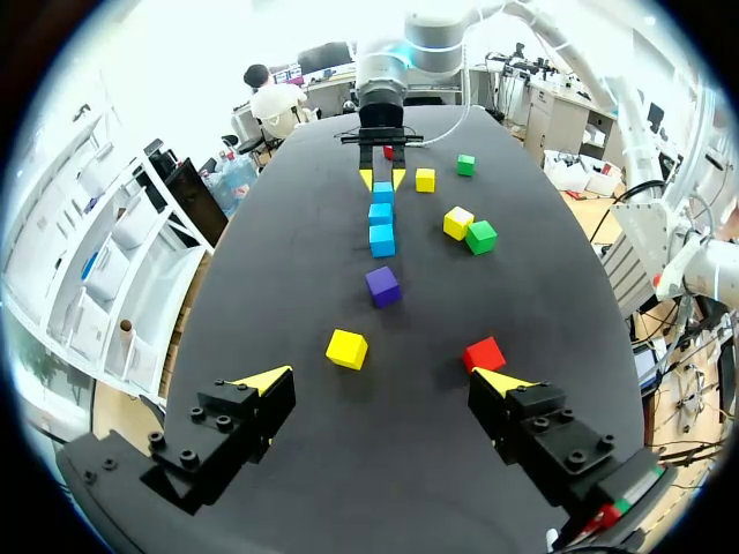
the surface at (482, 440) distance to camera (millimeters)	185
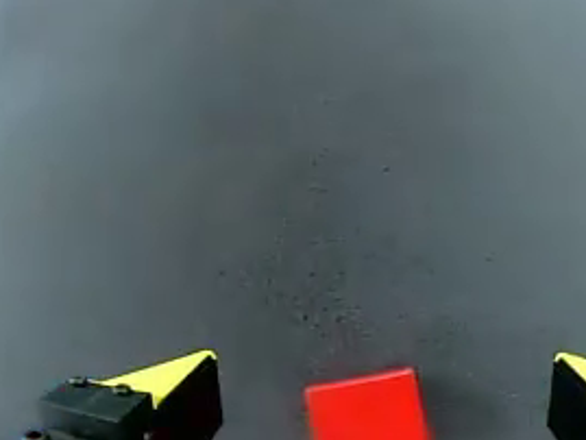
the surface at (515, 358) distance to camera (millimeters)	138
